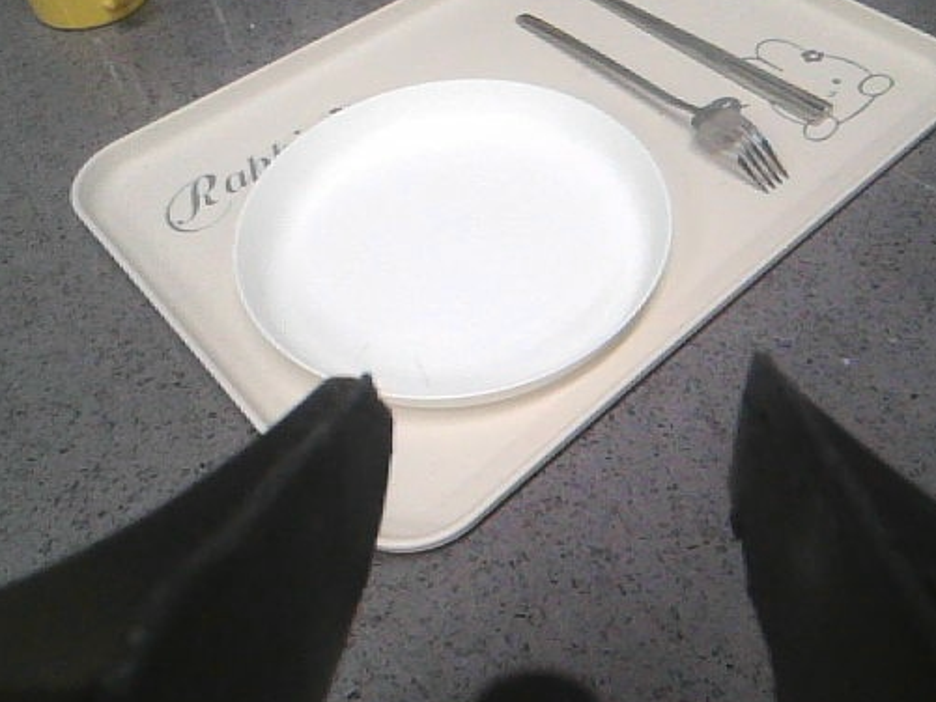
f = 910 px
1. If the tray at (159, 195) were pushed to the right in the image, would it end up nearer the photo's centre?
Yes
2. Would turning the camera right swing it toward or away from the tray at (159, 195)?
Away from
